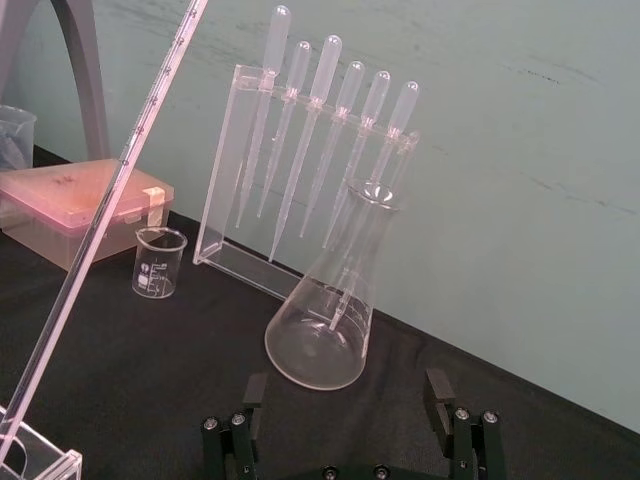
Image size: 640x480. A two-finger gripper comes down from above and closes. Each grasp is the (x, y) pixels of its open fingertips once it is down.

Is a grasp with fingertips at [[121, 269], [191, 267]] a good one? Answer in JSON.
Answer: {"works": true}

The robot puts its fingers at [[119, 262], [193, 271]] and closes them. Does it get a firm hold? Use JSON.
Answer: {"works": true}

